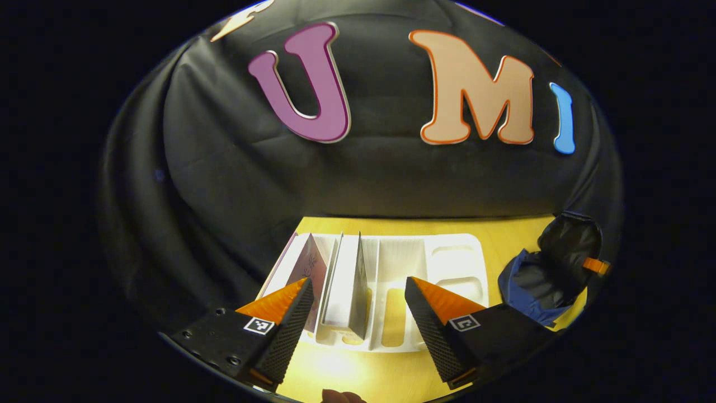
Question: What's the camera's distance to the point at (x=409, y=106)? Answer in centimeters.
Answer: 30.2

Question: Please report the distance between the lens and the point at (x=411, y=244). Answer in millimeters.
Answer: 317

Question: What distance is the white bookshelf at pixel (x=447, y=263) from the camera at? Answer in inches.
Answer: 10.4

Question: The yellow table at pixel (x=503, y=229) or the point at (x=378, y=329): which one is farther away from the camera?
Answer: yellow table at pixel (x=503, y=229)

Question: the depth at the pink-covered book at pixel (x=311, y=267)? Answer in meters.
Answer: 0.266

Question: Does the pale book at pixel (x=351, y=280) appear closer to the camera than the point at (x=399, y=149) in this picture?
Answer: yes

